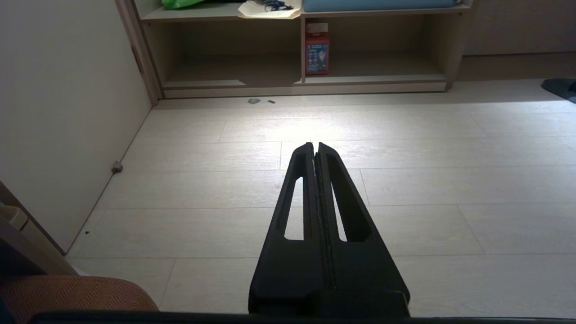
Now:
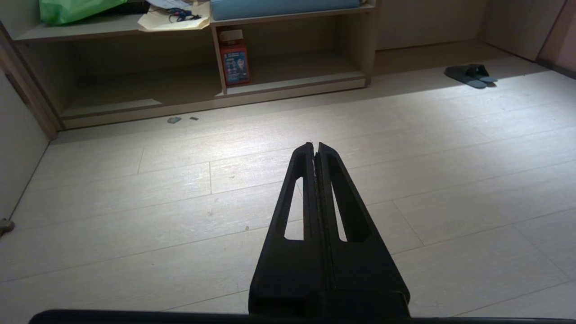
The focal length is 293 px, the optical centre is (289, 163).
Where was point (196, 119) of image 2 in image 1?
[273, 102]
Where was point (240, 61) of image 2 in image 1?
[322, 53]
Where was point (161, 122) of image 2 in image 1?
[243, 101]
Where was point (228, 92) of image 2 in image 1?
[306, 81]
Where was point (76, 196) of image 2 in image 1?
[168, 154]
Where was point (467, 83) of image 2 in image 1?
[568, 99]
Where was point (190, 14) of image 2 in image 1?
[283, 5]
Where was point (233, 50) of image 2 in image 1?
[317, 41]
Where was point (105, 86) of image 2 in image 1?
[199, 64]
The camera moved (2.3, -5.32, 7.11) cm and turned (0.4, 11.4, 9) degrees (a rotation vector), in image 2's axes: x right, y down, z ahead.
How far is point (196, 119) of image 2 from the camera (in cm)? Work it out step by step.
Same point in image 1: (273, 102)
Lens distortion: small
Corrected for the turn = (273, 102) rotated by (-0.4, -11.4, -9) degrees = (204, 110)
Disparity in y = 110 - 119 = -9 px, too small to triangulate
Depth ≈ 145.9 cm
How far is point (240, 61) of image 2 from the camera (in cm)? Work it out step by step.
Same point in image 1: (322, 53)
Lens distortion: small
Corrected for the turn = (322, 53) rotated by (-0.4, -11.4, -9) degrees = (246, 56)
Disparity in x = 246 - 240 = 6 px, too small to triangulate
Depth ≈ 151.8 cm
